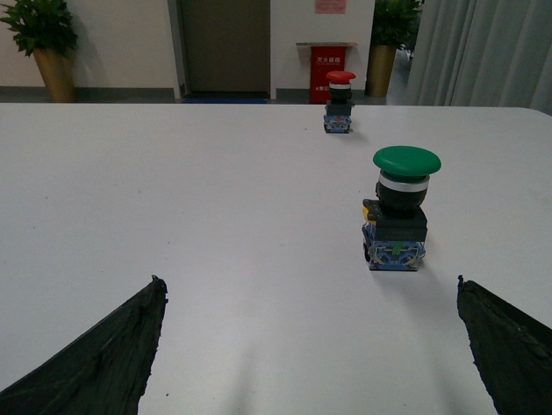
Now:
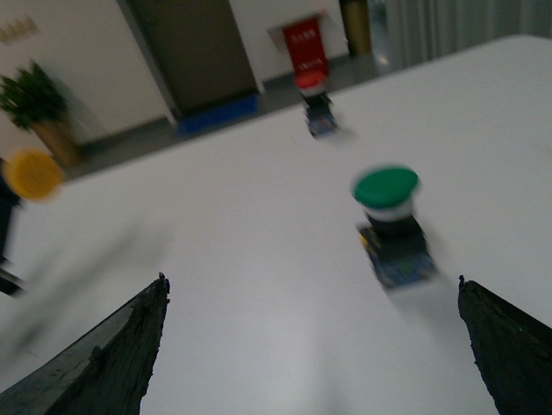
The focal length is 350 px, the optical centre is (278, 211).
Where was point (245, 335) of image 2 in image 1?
[219, 273]
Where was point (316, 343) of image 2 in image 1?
[291, 297]
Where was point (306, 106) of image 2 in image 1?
[328, 102]
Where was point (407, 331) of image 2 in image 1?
[384, 309]
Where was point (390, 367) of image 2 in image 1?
[362, 335]
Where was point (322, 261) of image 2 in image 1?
[312, 231]
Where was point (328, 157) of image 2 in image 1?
[337, 151]
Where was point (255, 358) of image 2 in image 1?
[225, 295]
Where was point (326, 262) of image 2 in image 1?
[316, 233]
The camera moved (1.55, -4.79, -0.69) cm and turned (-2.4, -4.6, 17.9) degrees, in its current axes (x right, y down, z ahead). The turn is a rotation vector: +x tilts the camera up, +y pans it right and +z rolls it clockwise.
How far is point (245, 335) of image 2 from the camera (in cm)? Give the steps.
Match in image 1: (219, 273)
Lens distortion: small
Without the rotation = (219, 273) rotated by (2.4, 4.6, -17.9) degrees = (267, 268)
Disparity in y = 268 - 335 = -67 px
Pixels from centre = 268 - 211 = 57 px
Depth = (focal length * move down - pixels from centre * move ahead) / disparity = (350 * (-4.79) - 57 * (-0.69)) / (-67) = (-1676.5 - (-39.33)) / (-67) = -1637.17 / (-67) = 24.4 cm
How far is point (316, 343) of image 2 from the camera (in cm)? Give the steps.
Match in image 1: (291, 297)
Lens distortion: small
Without the rotation = (291, 297) rotated by (2.4, 4.6, -17.9) degrees = (342, 270)
Disparity in y = 270 - 343 = -73 px
Pixels from centre = 270 - 211 = 59 px
Depth = (focal length * move down - pixels from centre * move ahead) / disparity = (350 * (-4.79) - 59 * (-0.69)) / (-73) = (-1676.5 - (-40.71)) / (-73) = -1635.79 / (-73) = 22.4 cm
